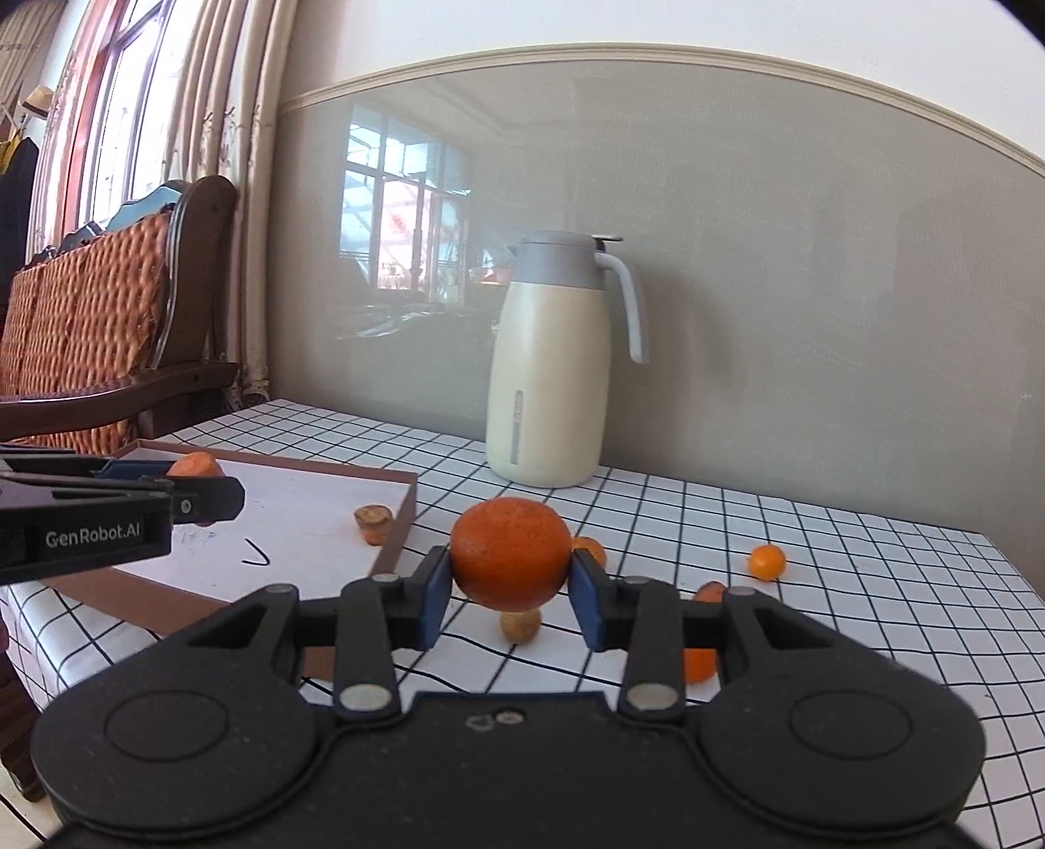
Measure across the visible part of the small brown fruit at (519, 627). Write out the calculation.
True size ≈ 2.6 cm
Opposite edges: (500, 629), (541, 626)
Size in the image = √((541 − 500)² + (629 − 626)²) = 41 px
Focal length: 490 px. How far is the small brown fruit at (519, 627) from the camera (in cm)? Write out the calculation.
Distance = focal length × true size ÷ size in the image = 490 × 2.6 ÷ 41 = 31.1 cm
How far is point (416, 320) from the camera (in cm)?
69.1
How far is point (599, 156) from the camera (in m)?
0.54
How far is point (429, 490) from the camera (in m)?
0.50
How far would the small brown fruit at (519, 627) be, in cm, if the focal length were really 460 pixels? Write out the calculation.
Distance = focal length × true size ÷ size in the image = 460 × 2.6 ÷ 41 = 29.2 cm
